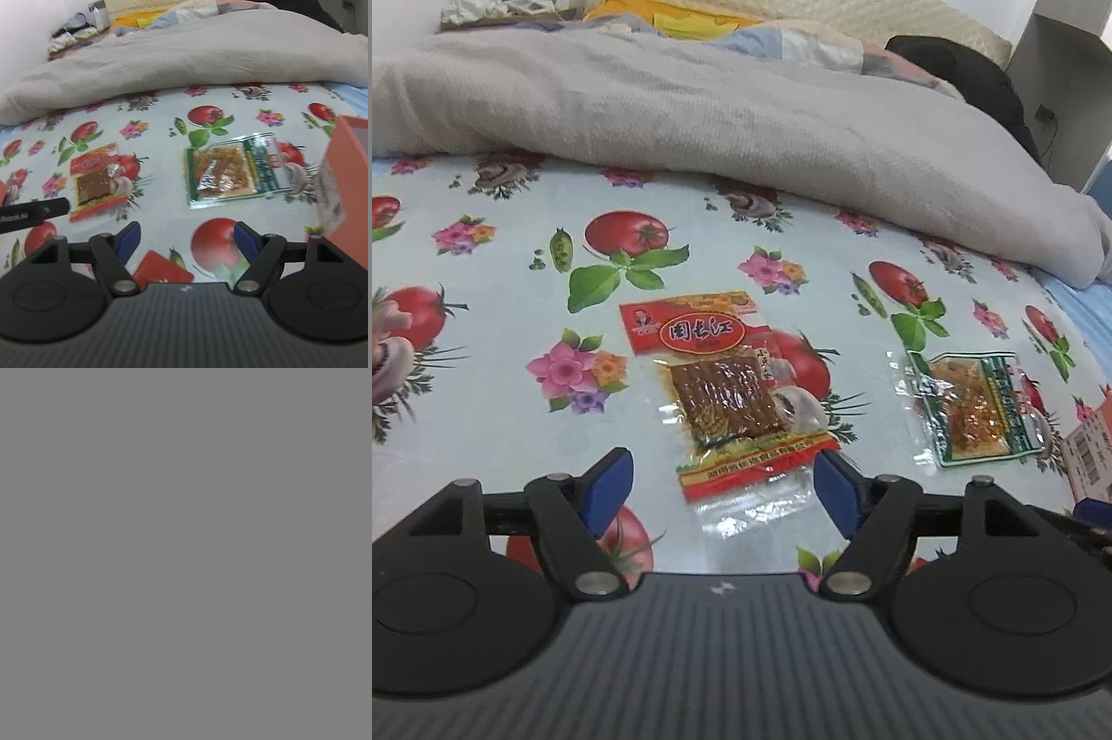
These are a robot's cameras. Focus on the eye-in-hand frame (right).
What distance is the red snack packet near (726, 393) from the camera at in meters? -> 0.252
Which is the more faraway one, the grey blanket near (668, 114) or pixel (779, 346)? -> grey blanket near (668, 114)
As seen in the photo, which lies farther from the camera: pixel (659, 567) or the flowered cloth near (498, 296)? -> flowered cloth near (498, 296)
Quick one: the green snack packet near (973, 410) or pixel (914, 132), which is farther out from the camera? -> pixel (914, 132)
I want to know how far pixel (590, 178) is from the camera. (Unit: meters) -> 0.366
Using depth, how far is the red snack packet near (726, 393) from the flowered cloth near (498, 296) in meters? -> 0.166
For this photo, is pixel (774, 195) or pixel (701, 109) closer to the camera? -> pixel (701, 109)
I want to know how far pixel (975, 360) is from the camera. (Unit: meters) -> 0.346
